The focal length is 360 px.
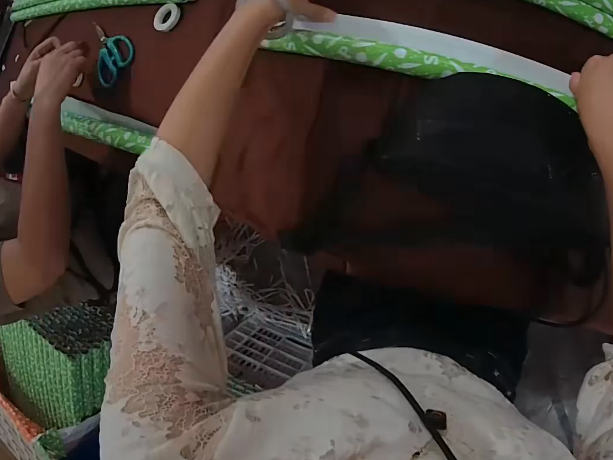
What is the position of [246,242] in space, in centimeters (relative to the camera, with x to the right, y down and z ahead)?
(-22.2, 4.5, 130.5)

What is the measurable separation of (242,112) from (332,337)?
1.122ft

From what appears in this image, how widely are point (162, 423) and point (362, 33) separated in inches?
15.91

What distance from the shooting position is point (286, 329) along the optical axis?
132.2cm

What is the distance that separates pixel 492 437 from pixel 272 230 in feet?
1.110

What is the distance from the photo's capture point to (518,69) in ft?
1.018

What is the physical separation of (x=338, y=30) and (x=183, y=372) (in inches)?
14.55

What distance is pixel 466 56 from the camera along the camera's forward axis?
0.324 m

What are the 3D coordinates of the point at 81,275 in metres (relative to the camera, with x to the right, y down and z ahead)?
(-0.491, 0.102, 0.663)

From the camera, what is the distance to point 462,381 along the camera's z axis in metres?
0.327

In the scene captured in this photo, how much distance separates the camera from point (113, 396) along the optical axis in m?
0.184

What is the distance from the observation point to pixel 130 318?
0.219 meters

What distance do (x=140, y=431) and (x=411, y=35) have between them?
43.7 cm

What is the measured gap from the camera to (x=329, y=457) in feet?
0.602

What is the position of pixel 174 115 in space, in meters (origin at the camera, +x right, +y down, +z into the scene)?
(-0.120, -0.098, 0.292)

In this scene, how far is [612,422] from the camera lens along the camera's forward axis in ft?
0.578

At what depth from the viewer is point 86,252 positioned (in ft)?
2.395

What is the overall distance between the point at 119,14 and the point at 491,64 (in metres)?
0.601
